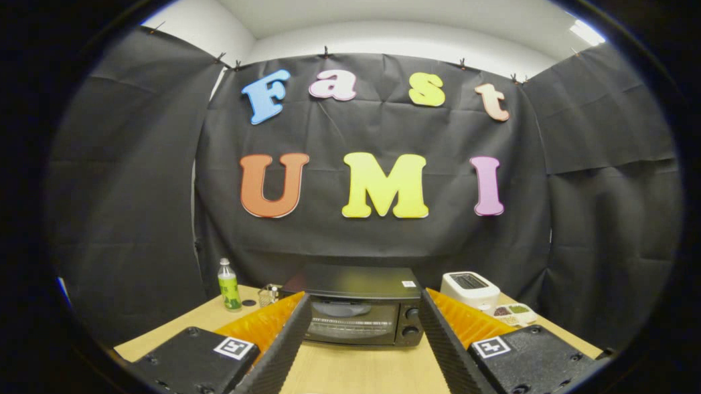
> Say how far pixel (343, 145) is from the black toaster oven at (360, 309). (Unit: cm)
70.8 cm.
> What depth would a depth sensor at the camera report for pixel (468, 200)? (Unit: cm)
79.0 cm.
> From the camera, how far is the green-labelled bottle at (228, 285)? (Unit: cm)
51.8 cm.
> What distance separates the white toaster at (471, 289) from the camera? (Unit: cm)
43.8 cm.
